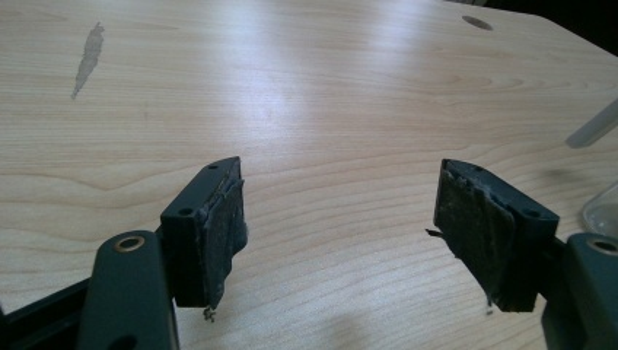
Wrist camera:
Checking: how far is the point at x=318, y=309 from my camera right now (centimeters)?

Approximately 11.6 cm.

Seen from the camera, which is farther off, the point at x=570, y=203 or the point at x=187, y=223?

The point at x=570, y=203 is further.

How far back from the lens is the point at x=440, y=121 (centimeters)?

It's roughly 23.4 cm from the lens.

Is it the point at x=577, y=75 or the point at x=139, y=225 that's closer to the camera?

The point at x=139, y=225 is nearer the lens.

